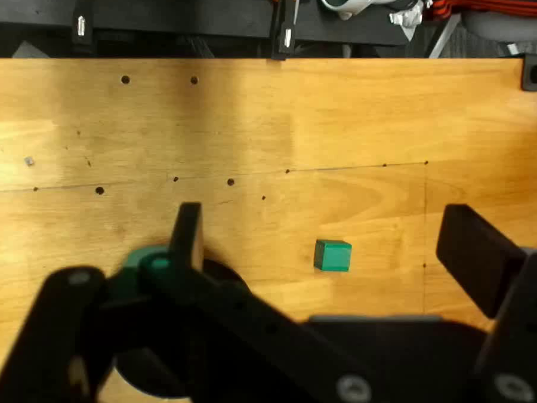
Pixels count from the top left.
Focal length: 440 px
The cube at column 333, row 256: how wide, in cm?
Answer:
5.3cm
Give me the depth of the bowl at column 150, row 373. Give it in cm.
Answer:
49.9cm
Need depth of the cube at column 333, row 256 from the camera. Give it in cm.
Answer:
63.1cm
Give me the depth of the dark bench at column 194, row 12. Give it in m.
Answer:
0.575m
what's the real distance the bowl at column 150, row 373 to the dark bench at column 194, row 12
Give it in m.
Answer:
0.452m
